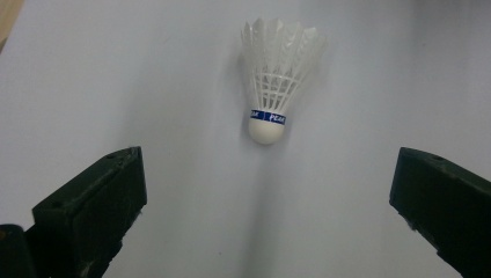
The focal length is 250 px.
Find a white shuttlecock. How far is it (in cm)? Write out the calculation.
Location: (284, 48)
Edges: (284, 24), (284, 125)
Apparent size = 125 - 24 = 101 px
Physical size ≈ 6.8 cm
Depth = focal length * physical size / apparent size = 250 * 6.8 / 101 = 16.8 cm
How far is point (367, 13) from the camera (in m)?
0.22
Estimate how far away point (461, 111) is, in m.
0.19
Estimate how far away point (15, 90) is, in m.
0.24
